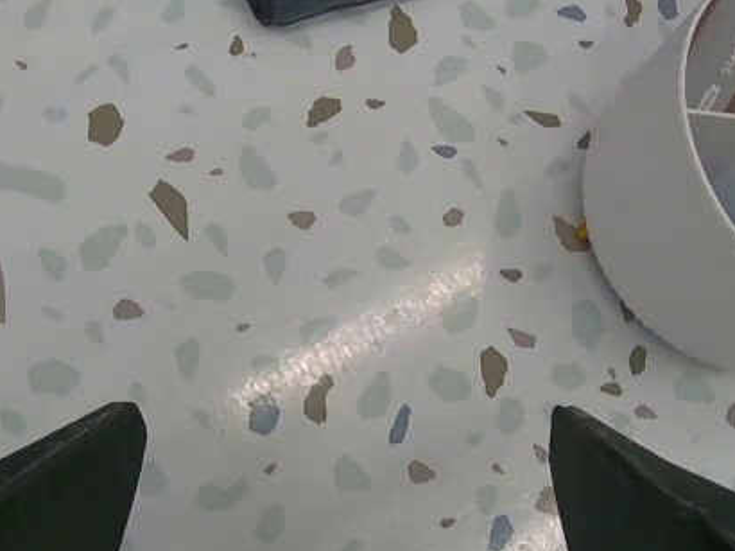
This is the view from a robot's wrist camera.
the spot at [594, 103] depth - 13.3 inches
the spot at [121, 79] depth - 11.7 inches
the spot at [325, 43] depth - 12.6 inches
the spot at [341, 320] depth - 11.1 inches
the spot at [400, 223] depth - 11.8 inches
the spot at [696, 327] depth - 10.2 inches
